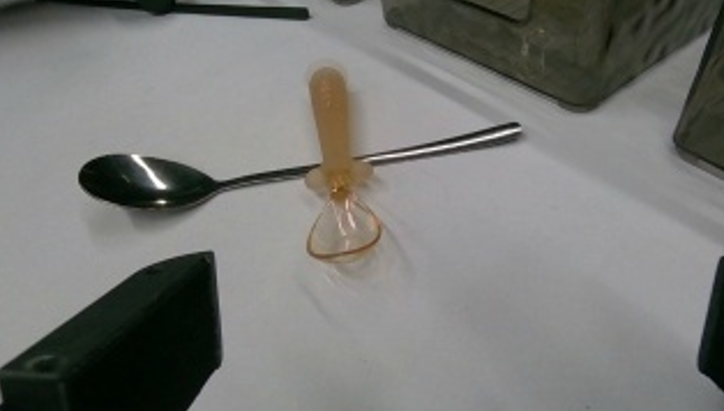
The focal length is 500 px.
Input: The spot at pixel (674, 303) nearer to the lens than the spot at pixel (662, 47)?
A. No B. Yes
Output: B.
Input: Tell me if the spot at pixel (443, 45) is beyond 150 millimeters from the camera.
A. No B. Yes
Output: B.
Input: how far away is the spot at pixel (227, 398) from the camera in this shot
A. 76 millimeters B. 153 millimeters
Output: B.
